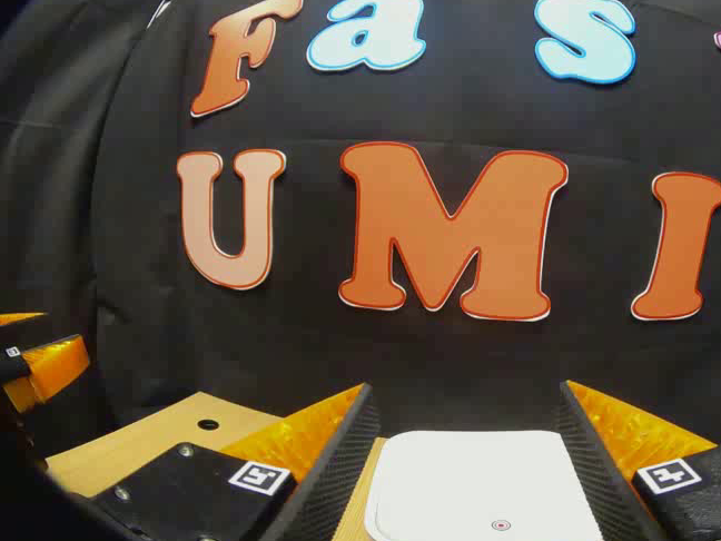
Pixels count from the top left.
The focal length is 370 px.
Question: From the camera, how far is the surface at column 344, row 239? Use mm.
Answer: 603 mm or so.

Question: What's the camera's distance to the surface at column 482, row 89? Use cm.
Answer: Maybe 46.7 cm.

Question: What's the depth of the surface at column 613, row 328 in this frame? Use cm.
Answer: About 47.5 cm.

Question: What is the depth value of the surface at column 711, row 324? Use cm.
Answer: 40.4 cm, roughly.

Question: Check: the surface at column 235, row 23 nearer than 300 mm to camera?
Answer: No.

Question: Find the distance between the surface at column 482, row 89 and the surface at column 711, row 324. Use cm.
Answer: That's roughly 64.2 cm.

